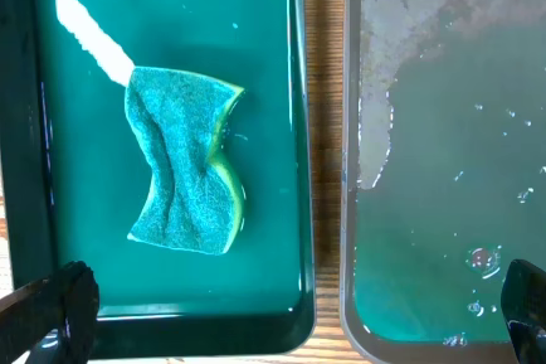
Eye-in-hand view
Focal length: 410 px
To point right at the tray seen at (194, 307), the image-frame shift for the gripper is down.
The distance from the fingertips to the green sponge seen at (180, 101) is 17.6 cm.
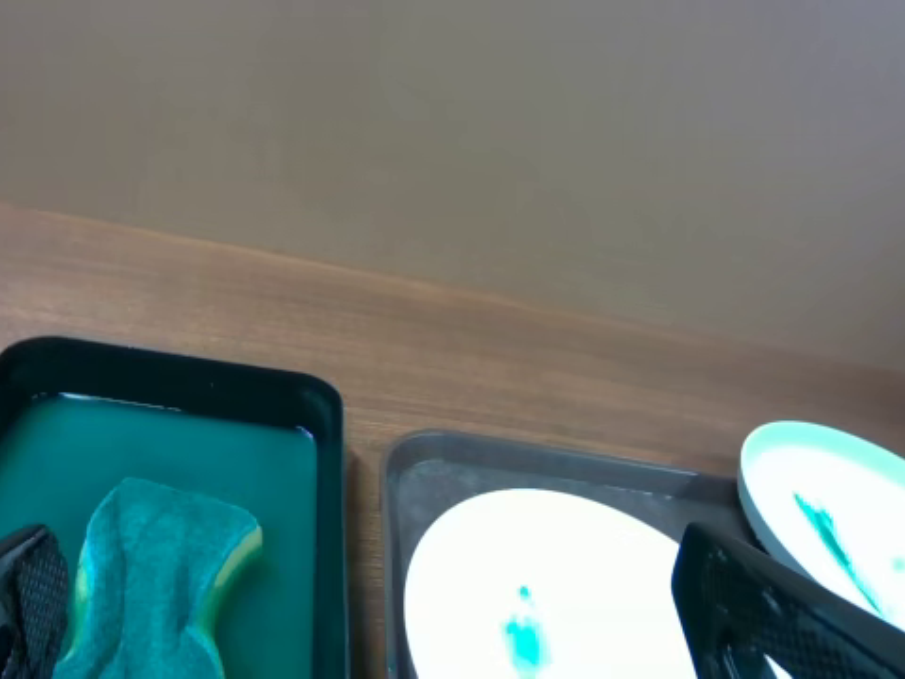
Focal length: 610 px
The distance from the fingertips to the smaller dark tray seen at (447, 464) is 29.5 cm.
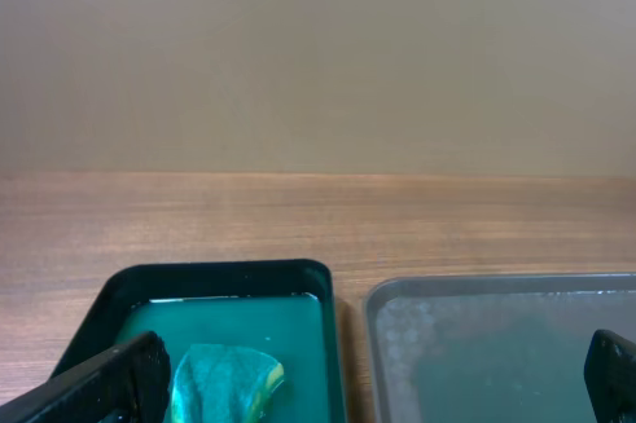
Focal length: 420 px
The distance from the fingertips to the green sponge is 22.5 cm.
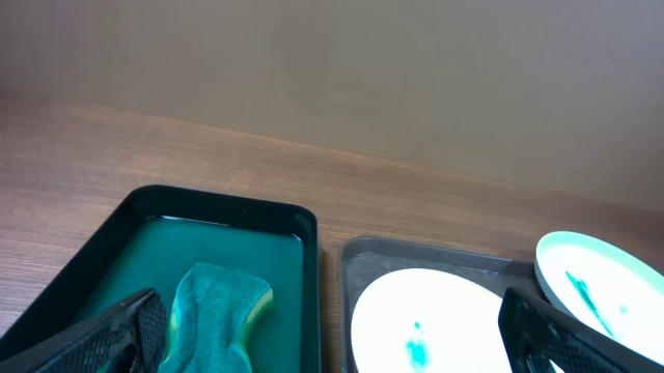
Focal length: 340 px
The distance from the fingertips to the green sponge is 18.4 cm.
